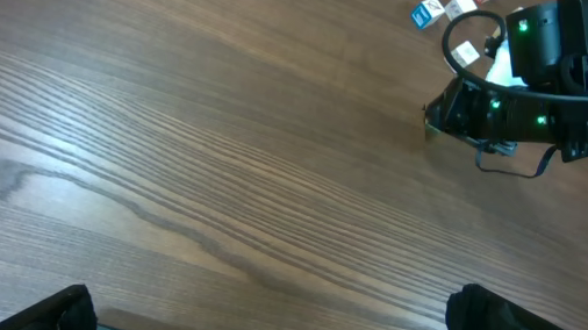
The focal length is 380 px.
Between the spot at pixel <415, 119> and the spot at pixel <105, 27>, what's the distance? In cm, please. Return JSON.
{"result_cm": 42.3}

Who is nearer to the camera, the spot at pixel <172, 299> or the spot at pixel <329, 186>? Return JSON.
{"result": "spot at pixel <172, 299>"}

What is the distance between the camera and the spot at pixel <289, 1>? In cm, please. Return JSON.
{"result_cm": 53.6}

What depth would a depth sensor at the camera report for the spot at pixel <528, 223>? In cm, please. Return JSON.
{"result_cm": 54.9}

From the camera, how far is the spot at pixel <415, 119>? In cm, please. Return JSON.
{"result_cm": 54.2}

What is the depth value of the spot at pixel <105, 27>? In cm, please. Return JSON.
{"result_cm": 44.6}

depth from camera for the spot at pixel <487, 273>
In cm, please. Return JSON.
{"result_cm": 50.6}

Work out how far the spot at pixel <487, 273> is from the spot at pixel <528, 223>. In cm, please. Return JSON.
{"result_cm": 10.7}

